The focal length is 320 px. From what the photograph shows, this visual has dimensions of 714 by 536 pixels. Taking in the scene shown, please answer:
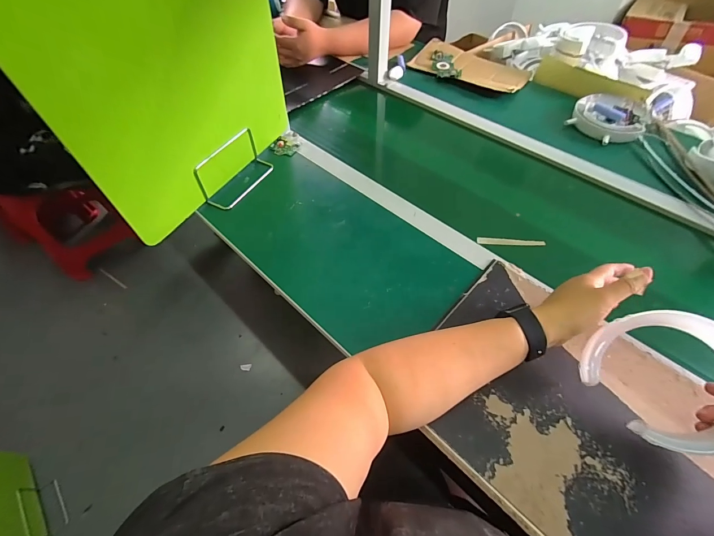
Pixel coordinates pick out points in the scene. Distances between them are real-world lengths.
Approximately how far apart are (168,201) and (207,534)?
1.644ft

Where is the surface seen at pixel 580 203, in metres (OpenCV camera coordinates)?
(0.408, -0.117, 0.590)

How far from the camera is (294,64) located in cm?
89.0

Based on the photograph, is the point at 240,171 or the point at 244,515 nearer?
the point at 244,515

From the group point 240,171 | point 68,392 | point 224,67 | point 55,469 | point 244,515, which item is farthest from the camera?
point 68,392

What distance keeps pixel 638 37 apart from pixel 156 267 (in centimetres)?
208.4

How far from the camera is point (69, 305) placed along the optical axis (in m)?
1.26

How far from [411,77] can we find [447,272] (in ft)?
2.09

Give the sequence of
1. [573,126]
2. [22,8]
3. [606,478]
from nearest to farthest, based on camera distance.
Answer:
[22,8] → [606,478] → [573,126]

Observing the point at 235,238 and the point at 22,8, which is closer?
the point at 22,8

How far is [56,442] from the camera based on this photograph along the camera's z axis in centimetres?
105.8

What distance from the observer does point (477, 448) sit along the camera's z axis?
371 millimetres

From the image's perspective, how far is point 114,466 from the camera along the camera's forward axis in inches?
43.72

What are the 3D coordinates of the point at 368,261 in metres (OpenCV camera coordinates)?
(0.019, -0.011, 0.530)

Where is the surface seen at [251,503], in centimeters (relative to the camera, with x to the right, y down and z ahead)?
(-5.6, 12.6, 17.3)

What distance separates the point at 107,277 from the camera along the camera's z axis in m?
1.34

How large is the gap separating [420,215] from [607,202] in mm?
337

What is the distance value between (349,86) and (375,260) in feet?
1.94

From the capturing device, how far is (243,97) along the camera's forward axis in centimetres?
56.8

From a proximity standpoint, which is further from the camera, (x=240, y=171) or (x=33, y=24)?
(x=240, y=171)

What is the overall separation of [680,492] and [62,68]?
2.607ft

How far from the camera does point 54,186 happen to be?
1124 millimetres

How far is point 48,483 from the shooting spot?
100.3 cm
